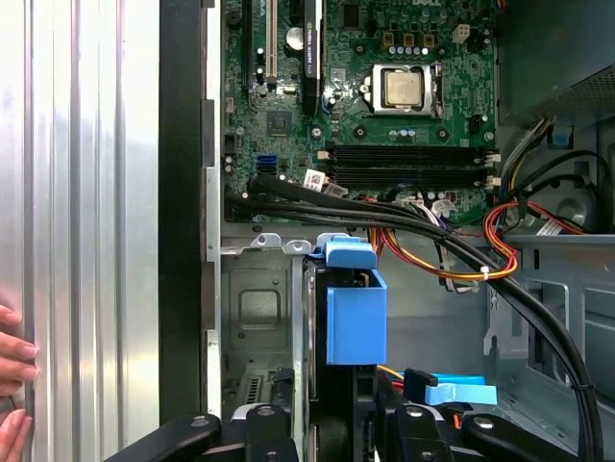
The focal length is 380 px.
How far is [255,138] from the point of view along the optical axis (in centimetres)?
33.0

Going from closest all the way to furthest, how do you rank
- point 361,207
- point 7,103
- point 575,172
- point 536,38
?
point 361,207 < point 536,38 < point 7,103 < point 575,172

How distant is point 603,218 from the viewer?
350 mm

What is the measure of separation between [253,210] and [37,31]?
262mm

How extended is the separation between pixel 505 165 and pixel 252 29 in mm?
257

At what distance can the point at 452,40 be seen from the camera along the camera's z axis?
0.34 metres

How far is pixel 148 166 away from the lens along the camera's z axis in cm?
34.2

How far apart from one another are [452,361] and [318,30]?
0.31m

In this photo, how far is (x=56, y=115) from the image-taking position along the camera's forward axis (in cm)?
33.7

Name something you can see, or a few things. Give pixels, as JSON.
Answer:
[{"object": "disk", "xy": [354, 318]}]

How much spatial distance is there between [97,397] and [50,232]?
0.15 meters

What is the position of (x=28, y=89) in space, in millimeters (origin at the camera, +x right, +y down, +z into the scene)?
(-250, -131, 336)

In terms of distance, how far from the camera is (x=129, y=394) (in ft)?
1.12

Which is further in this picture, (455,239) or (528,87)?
(528,87)

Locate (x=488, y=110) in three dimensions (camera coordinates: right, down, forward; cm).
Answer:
(16.6, -11.5, 34.5)

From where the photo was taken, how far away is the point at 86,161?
1.110 feet

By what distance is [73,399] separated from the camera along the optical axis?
33.7 centimetres

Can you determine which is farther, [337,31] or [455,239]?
[337,31]
